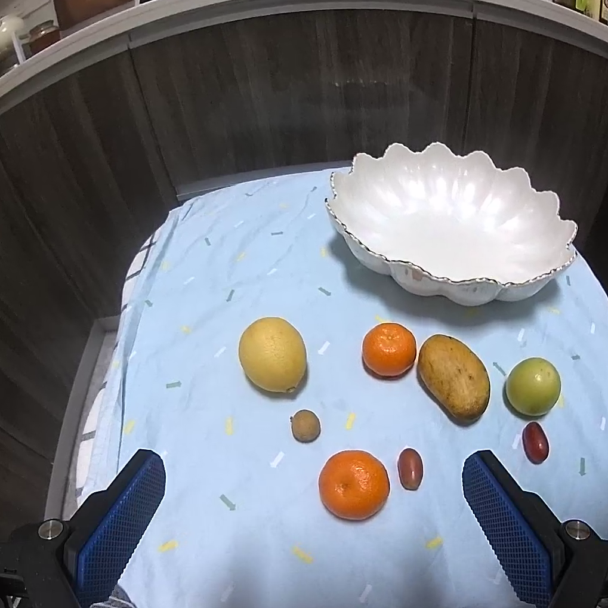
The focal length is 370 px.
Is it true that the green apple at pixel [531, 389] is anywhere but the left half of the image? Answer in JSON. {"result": "yes"}
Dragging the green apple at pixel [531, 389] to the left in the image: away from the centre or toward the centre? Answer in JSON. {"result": "toward the centre"}
